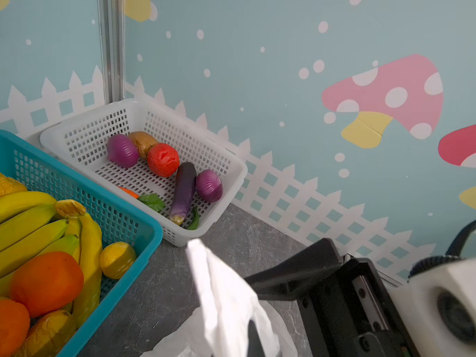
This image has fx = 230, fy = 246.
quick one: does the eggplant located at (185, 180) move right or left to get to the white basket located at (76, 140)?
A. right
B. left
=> B.
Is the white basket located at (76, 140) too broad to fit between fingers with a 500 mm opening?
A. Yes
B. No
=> B.
